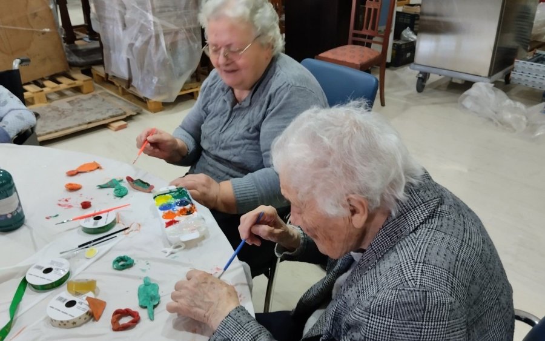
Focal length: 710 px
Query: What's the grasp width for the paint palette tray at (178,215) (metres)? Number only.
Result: 0.080
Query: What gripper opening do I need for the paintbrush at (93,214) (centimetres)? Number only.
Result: 0.8
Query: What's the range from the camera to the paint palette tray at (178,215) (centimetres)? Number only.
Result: 150.0
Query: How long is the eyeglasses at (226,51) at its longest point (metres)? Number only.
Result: 0.142
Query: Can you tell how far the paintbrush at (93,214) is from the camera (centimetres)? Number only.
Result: 151.8
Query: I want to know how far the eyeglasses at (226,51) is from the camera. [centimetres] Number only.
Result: 171.0
